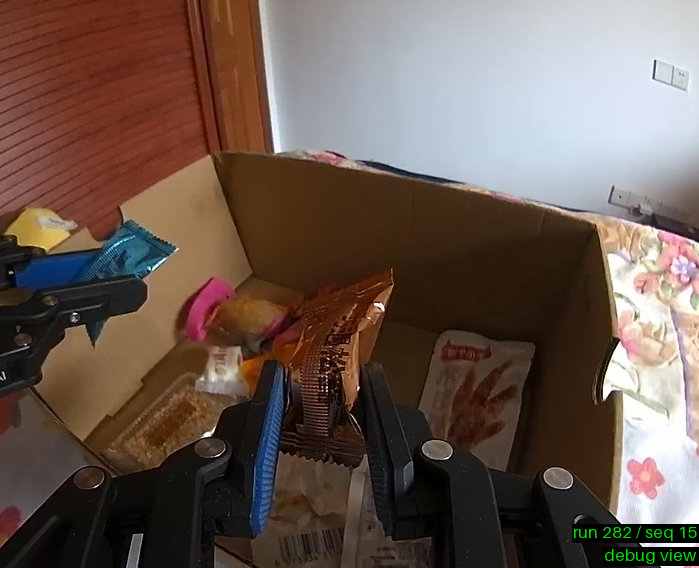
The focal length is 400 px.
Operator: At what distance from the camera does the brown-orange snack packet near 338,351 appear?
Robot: About 4.4 inches.
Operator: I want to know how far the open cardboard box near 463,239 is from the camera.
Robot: About 10.3 inches.
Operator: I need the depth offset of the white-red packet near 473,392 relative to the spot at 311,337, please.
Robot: About 5.1 inches.
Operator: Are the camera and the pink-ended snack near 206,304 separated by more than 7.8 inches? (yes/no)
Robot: Yes.
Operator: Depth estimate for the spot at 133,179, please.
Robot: About 33.5 inches.
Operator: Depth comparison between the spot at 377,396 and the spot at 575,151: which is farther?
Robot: The spot at 575,151.
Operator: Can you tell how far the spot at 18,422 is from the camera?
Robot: About 8.9 inches.
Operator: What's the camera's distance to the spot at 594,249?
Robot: About 8.1 inches.
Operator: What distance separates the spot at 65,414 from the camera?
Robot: About 8.2 inches.
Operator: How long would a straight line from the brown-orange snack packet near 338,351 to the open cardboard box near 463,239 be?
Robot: About 7.0 inches.
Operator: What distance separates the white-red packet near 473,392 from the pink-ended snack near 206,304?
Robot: About 8.2 inches.
